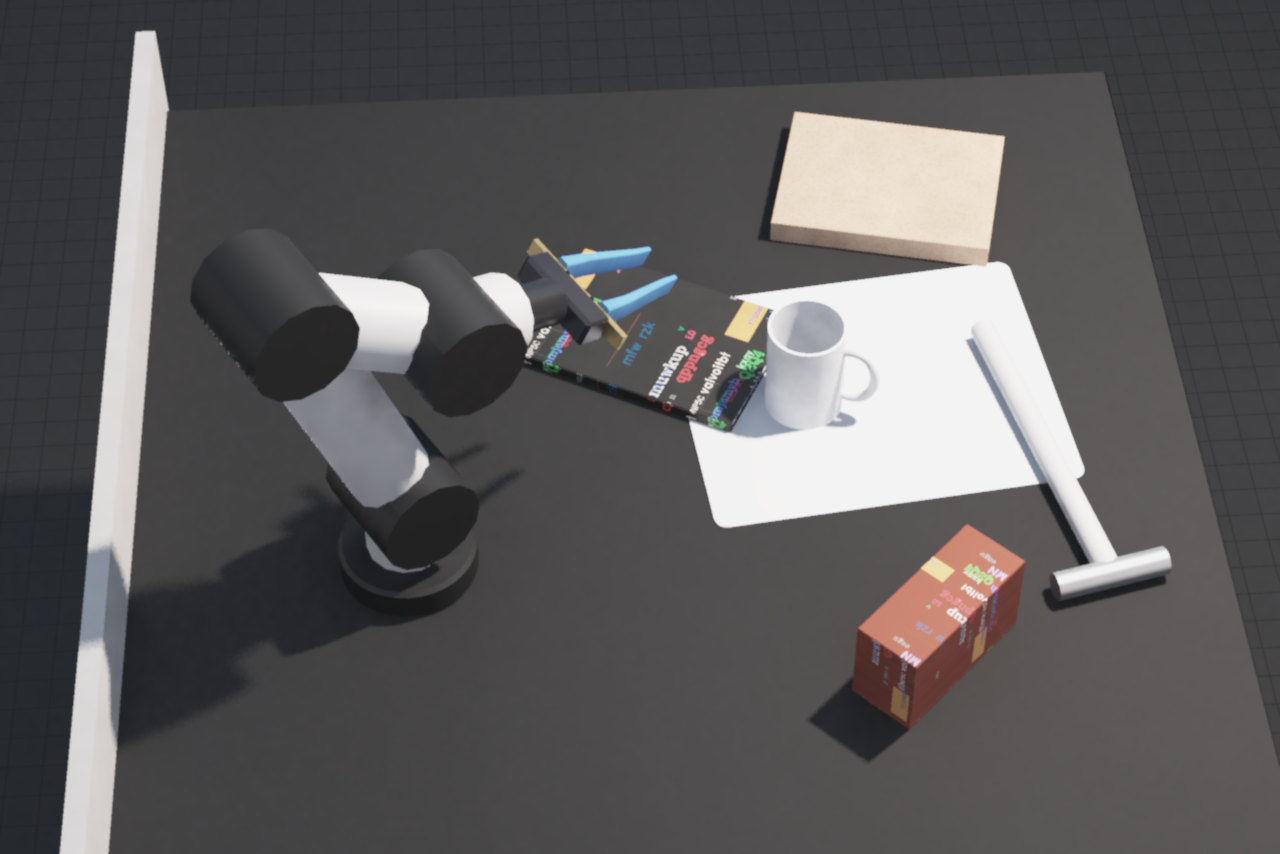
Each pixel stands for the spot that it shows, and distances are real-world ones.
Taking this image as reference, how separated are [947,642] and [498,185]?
79.6 cm

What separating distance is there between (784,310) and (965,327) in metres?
0.224

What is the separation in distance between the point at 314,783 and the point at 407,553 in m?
0.221

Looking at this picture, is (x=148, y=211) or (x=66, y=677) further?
(x=66, y=677)

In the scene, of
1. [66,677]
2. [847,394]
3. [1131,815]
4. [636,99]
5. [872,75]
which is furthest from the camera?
[872,75]

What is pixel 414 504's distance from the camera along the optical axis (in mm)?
2491

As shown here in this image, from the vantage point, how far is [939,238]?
9.462 feet

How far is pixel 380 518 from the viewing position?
250.6 cm

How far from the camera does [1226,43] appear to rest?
452.4cm

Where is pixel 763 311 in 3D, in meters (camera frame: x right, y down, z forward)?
(0.124, -0.116, 2.836)

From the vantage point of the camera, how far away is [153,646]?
2.577 metres

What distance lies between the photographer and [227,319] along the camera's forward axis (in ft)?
7.445

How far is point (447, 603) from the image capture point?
2.599 m

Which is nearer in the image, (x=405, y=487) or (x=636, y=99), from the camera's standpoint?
(x=405, y=487)

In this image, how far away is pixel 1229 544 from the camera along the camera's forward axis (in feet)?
12.589

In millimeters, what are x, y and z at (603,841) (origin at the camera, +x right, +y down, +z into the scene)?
(-32, 359, 2435)

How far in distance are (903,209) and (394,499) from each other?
0.704 metres
